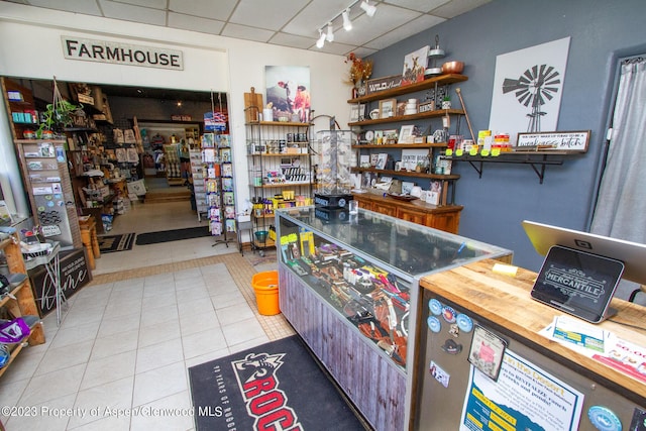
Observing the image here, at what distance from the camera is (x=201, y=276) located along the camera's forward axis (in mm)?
4074

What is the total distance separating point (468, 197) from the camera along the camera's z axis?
3744 mm

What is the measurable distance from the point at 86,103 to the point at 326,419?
7.26m

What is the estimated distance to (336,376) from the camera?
77.9 inches

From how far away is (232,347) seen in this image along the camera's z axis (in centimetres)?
255

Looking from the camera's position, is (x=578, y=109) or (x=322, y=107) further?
(x=322, y=107)

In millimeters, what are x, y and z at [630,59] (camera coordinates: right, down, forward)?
(2510, -1277, 2389)

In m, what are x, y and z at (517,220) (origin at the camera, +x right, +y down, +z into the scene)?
(2.15, 0.06, 3.24)

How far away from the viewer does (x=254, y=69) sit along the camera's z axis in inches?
186

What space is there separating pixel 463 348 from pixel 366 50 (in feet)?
16.7

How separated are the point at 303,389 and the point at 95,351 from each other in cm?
188

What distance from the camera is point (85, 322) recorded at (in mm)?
2961

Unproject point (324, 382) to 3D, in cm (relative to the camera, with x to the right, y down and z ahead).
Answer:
(1, 122, 214)

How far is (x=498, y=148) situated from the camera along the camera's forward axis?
3.02m

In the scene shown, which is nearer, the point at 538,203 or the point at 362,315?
the point at 362,315

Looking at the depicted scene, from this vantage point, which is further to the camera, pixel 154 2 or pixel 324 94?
pixel 324 94

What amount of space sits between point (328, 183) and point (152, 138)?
12.9m

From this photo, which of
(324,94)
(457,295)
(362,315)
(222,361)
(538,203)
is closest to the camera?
(457,295)

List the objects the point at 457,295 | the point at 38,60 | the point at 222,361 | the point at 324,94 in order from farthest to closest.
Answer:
the point at 324,94, the point at 38,60, the point at 222,361, the point at 457,295

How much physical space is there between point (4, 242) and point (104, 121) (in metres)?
7.85

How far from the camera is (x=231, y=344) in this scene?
259cm

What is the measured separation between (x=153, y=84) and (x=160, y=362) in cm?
379

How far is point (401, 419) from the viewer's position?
144 cm
